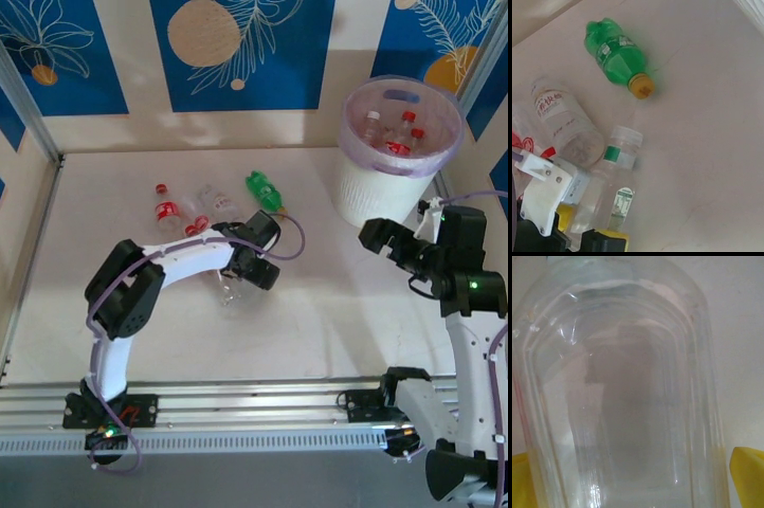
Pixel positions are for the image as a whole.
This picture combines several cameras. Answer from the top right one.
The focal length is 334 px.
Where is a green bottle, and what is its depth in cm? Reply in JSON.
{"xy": [613, 57], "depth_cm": 45.1}
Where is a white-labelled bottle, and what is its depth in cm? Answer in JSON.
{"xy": [564, 120], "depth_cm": 46.8}
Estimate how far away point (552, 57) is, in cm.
64.4
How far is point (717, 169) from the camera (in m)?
0.382
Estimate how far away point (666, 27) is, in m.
0.490
